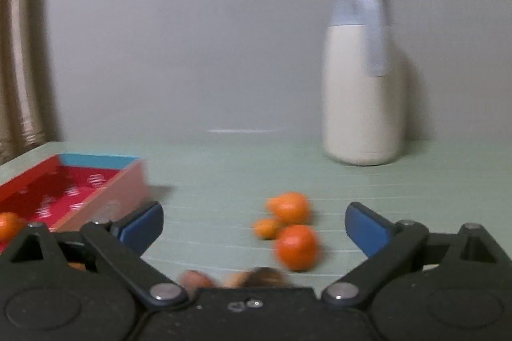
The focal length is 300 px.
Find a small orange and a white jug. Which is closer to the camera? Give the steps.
Small orange: pixel (297, 248), depth ≈ 23.1 cm
White jug: pixel (364, 116), depth ≈ 41.4 cm
Comparison: 23.1 < 41.4
Answer: small orange
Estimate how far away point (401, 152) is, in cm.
47.4
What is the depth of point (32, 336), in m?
0.033
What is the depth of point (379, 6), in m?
0.345
